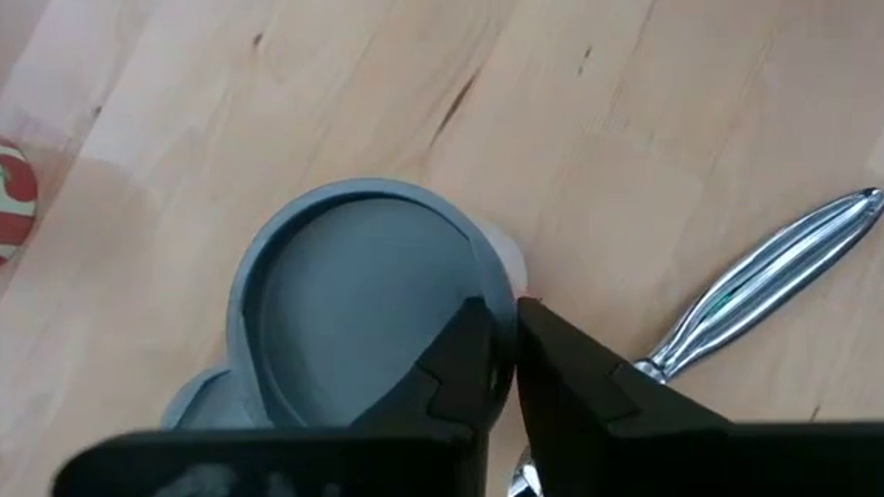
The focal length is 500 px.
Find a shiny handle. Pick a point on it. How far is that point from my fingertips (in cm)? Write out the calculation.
Where the fingertips would meet: at (502, 326), depth ≈ 10.9 cm
Shiny handle: at (765, 280), depth ≈ 17.2 cm
Forward = object depth − fingertip depth = 17.2 − 10.9 = 6.3 cm
Right of the fingertips ≈ 9.8 cm
Down from the fingertips ≈ -0.5 cm
Total distance = √(forward² + right² + down²) = √(6.3² + 9.8² + (-0.5)²) = 11.7 cm
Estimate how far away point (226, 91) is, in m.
0.206
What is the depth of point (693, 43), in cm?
18.8
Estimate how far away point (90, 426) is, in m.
0.200
